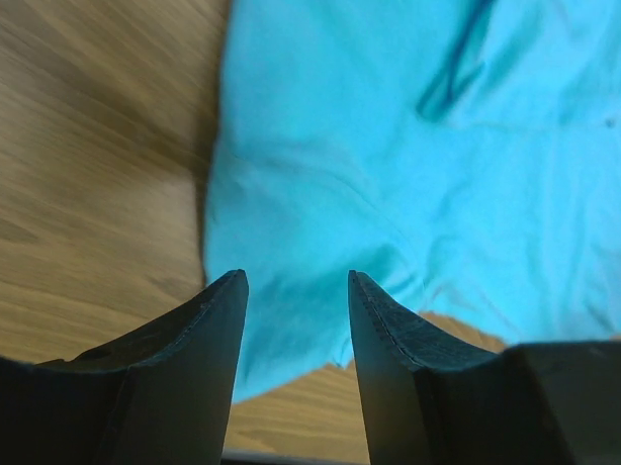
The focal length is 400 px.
Prompt: How far back from the lens is the spot at column 286, row 126? [millimeters] Number only.
Response: 177

Prompt: How far is the spot at column 108, row 96 from the spot at column 357, row 151? [millimeters] Number only.
Response: 113

Prompt: Report the point-to-point distance between the spot at column 160, row 264 and the spot at column 18, row 110. [millimeters] Number only.
Response: 84

Prompt: i need the depth for the spot at column 212, row 208
[millimeters] Number only.
Response: 187

Prompt: I'd like the distance from the camera to the spot at column 18, row 110. [millimeters] Number only.
Response: 139

Prompt: In this picture, how far from the camera is the spot at column 357, row 151? [millimeters] Number only.
Response: 201

